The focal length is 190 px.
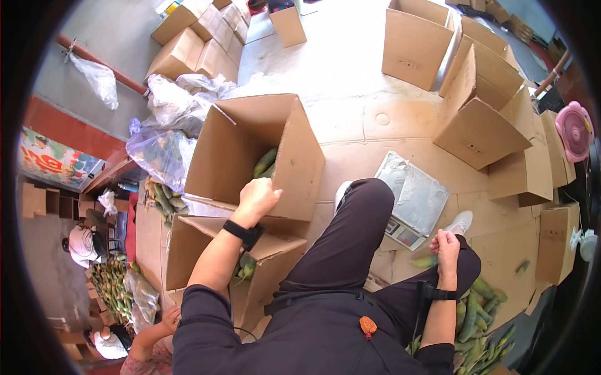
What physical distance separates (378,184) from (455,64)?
0.835m

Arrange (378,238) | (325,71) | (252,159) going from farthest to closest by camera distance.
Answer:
(325,71) > (252,159) > (378,238)

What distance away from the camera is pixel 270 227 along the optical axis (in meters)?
0.811

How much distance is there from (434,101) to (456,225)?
0.708 m

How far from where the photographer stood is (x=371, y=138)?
903 millimetres

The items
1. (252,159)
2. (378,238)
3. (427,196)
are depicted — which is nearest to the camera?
(378,238)

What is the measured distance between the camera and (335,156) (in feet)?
3.059

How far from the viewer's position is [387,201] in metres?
0.419

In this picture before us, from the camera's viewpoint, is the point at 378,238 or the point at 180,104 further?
the point at 180,104

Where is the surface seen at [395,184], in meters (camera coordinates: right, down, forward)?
(0.350, -0.012, 0.736)

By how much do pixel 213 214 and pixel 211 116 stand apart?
0.491 meters

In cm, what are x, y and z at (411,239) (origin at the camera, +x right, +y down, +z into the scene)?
(43.8, 22.5, 72.4)

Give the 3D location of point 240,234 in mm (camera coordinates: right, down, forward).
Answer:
(-130, 87, 336)

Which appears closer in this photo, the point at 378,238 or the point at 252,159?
the point at 378,238

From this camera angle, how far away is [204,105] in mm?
895

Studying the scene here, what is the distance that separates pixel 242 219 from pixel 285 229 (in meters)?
0.534

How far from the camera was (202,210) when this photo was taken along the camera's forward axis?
2.630 feet

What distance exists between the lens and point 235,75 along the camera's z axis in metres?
1.205

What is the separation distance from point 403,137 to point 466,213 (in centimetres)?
50.7

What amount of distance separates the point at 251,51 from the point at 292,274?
5.398ft

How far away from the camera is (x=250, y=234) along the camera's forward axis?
1.156 feet

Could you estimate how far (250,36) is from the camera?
1.367m

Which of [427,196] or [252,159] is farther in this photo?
[252,159]
